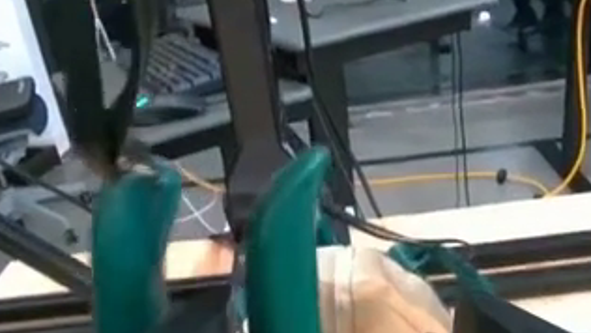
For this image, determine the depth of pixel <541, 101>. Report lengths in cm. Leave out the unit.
336
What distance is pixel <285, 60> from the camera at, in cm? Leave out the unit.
107
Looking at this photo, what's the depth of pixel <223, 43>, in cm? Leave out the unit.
45
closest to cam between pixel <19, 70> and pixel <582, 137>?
pixel <582, 137>
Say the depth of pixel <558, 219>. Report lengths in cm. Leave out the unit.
67
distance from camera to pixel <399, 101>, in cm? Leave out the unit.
364
